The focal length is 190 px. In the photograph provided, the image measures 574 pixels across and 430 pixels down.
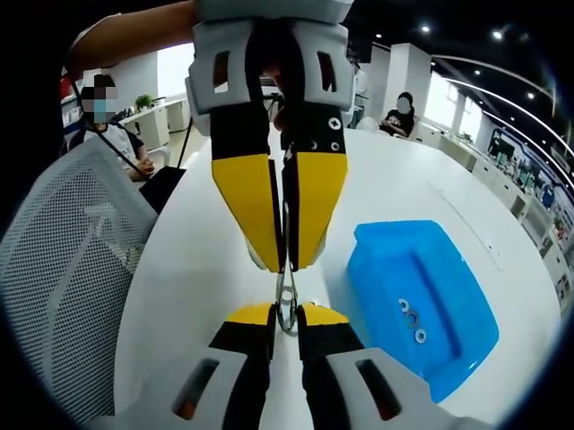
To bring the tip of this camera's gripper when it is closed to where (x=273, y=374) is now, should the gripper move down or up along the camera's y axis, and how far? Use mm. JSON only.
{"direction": "down", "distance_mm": 56}

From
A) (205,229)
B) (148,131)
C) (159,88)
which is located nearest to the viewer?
(205,229)

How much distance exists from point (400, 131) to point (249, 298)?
93.26 inches

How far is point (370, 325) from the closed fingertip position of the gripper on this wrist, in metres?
0.07

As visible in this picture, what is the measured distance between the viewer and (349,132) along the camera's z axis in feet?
2.15

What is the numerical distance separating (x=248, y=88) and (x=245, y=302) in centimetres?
15.9

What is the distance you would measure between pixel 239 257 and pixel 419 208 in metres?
0.32

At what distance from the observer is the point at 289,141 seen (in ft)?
0.24

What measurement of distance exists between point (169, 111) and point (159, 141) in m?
1.00

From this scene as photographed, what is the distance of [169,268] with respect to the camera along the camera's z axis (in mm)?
171

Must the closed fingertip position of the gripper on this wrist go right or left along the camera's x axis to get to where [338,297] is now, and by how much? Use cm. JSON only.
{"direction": "right", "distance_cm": 4.3}

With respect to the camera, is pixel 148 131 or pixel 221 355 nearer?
pixel 221 355

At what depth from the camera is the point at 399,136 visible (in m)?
1.71

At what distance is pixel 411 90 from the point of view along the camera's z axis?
9.136 feet

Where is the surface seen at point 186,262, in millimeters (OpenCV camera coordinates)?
(-110, 46, 181)

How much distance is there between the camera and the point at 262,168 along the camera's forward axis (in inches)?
2.56

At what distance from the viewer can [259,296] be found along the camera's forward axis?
0.16 m

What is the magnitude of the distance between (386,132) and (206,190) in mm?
2171

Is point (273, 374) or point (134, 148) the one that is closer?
point (273, 374)

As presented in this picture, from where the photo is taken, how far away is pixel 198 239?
0.679 ft

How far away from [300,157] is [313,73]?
4.2cm

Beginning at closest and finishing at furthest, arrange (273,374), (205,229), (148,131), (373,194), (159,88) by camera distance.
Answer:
(273,374) < (205,229) < (373,194) < (148,131) < (159,88)

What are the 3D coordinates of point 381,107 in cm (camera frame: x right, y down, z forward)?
(221.5, -268.8, 358.3)

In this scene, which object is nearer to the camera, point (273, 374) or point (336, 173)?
point (336, 173)

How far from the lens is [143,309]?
129 mm

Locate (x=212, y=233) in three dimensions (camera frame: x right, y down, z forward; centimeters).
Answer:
(-9.3, 1.7, 21.7)

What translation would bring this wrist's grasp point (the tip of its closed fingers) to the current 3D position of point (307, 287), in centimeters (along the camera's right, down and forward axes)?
(1.3, 0.3, 4.7)
